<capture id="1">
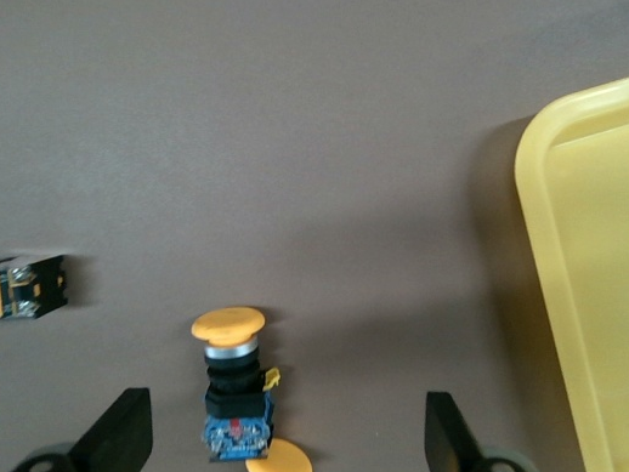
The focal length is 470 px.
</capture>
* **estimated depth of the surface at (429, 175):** 26.1 cm
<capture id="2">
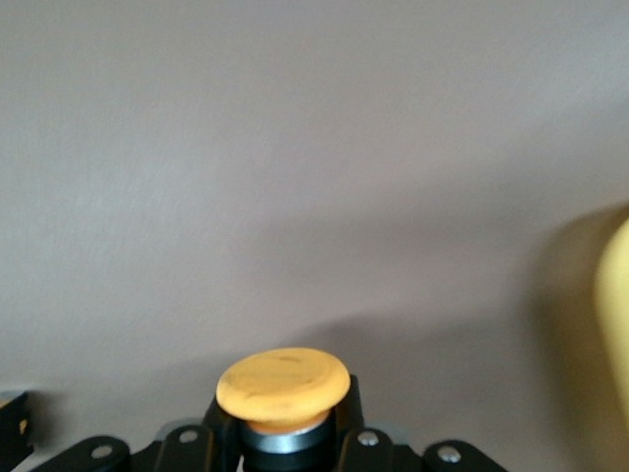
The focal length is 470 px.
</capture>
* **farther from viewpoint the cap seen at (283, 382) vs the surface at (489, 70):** the surface at (489, 70)
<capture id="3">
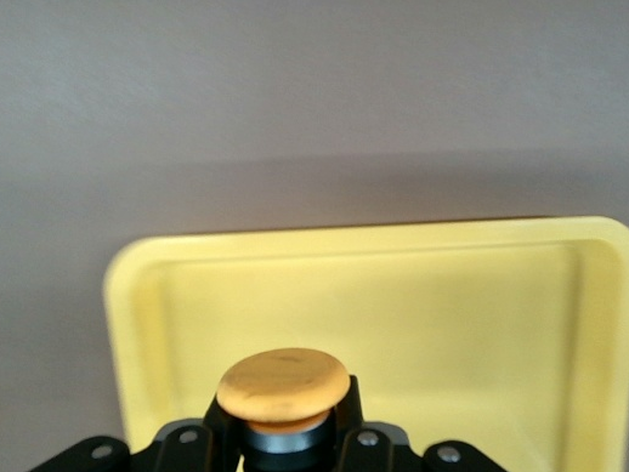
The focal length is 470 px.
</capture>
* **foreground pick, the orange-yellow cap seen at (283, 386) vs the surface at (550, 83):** the orange-yellow cap seen at (283, 386)
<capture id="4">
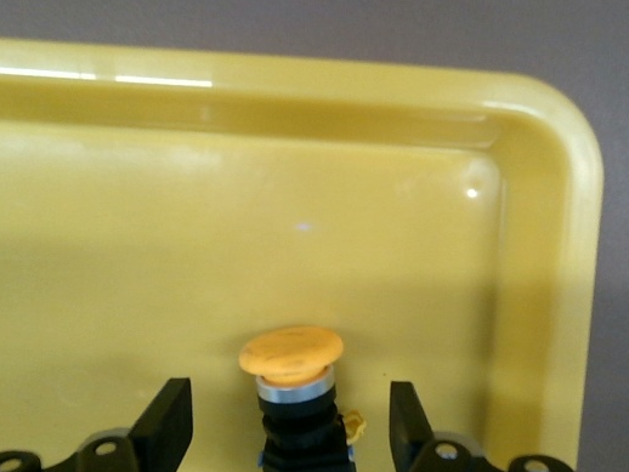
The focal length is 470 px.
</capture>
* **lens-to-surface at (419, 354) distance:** 19.5 cm
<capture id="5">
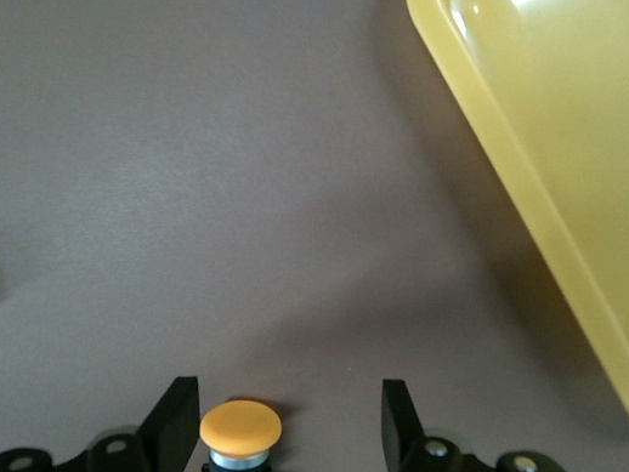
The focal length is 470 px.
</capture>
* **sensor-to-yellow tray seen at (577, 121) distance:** 22.0 cm
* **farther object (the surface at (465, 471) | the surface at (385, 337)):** the surface at (385, 337)
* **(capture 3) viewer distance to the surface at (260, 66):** 28.4 cm
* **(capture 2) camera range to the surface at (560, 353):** 20.9 cm
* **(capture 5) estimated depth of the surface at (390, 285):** 23.5 cm
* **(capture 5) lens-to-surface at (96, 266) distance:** 24.1 cm
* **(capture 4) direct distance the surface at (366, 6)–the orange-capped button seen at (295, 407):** 15.6 cm
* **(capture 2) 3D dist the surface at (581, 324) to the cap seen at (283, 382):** 14.6 cm
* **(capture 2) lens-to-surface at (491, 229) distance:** 20.7 cm
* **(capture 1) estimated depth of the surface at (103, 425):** 12.6 cm
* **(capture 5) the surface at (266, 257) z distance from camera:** 23.7 cm
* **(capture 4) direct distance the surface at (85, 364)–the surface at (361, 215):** 13.0 cm
